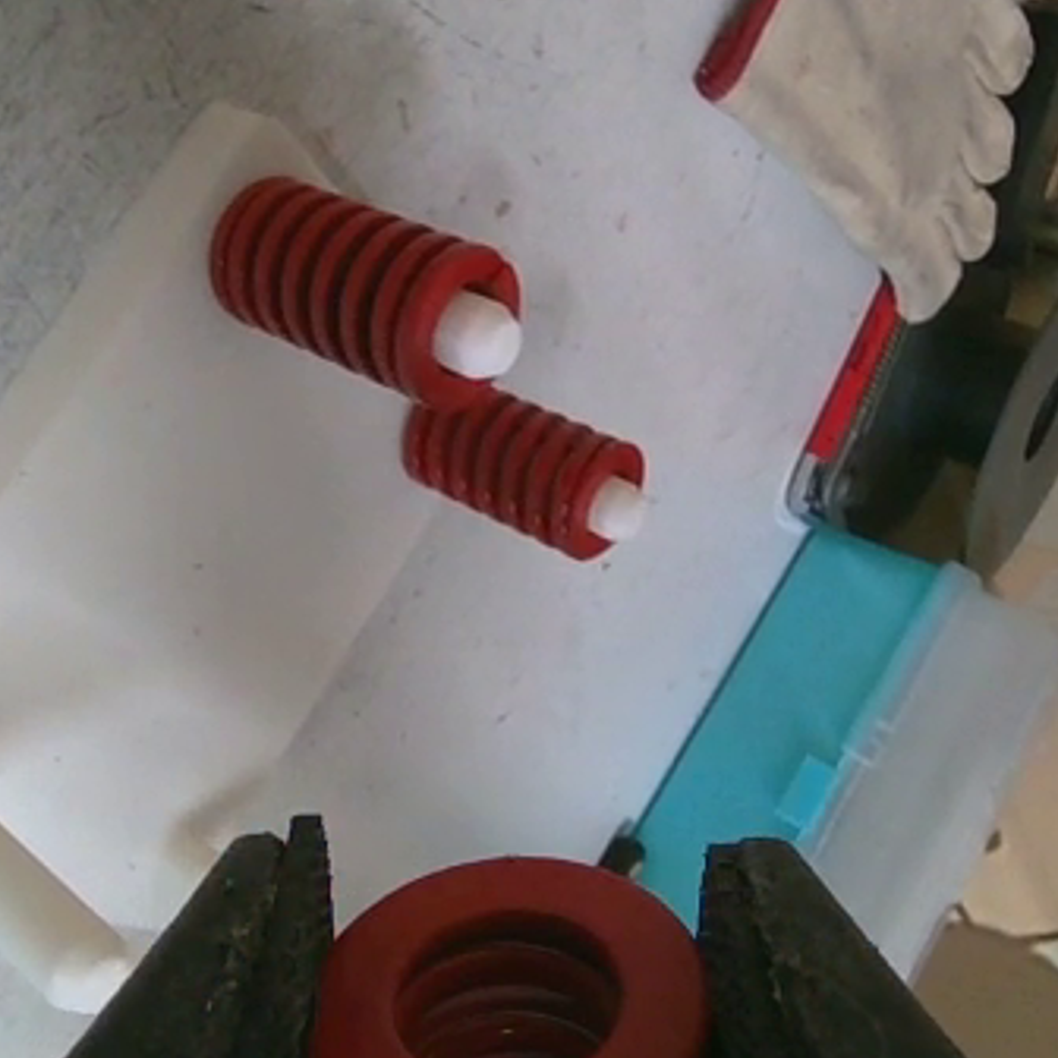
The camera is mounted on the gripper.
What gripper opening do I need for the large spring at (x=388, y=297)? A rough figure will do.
around 3 centimeters
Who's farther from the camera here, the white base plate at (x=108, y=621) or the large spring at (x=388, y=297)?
the white base plate
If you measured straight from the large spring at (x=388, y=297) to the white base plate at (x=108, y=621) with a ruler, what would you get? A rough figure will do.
around 9 centimeters
